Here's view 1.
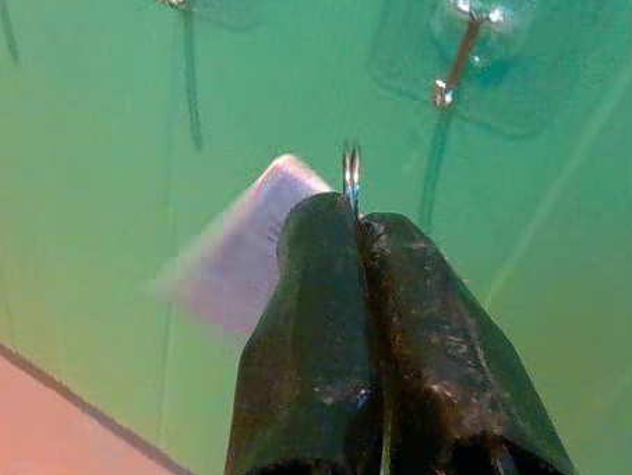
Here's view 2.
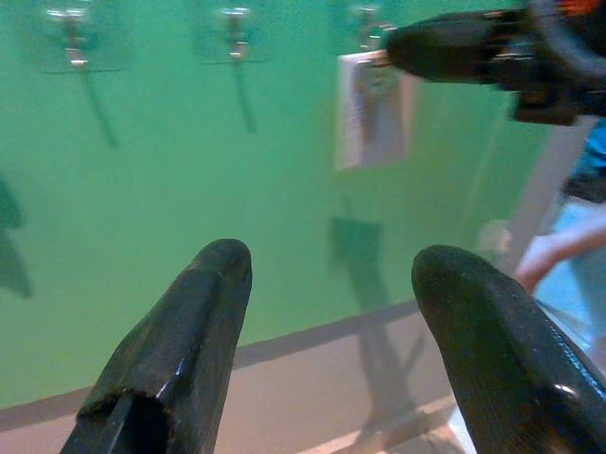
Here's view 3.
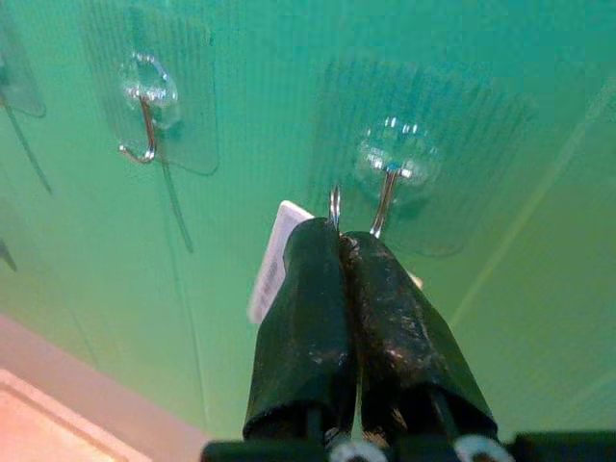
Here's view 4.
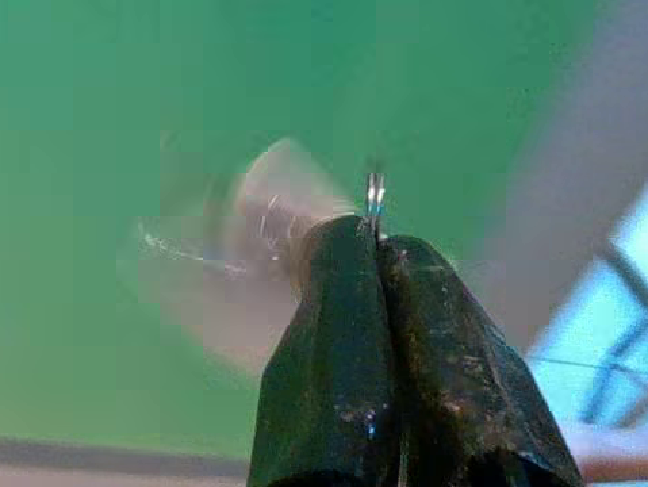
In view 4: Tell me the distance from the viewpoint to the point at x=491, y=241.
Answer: approx. 261 mm
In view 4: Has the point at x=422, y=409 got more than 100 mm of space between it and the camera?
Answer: no
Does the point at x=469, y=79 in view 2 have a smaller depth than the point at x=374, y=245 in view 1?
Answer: no
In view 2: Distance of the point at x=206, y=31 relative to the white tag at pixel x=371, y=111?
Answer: approx. 131 mm
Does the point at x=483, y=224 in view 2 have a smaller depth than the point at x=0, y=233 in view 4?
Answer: no
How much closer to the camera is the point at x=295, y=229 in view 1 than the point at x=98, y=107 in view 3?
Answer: 115 mm
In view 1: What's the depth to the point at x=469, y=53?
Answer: approx. 142 mm
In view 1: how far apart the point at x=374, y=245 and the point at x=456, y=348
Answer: approx. 22 mm
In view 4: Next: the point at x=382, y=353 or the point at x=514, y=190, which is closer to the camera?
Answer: the point at x=382, y=353
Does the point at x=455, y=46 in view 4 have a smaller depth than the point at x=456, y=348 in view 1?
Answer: no
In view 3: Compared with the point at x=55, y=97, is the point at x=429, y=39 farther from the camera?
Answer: no
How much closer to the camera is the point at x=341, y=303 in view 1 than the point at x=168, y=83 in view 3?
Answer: 105 mm
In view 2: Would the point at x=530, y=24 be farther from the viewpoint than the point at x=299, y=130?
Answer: no
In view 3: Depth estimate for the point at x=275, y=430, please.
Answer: approx. 61 mm
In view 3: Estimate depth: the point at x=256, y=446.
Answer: approx. 57 mm
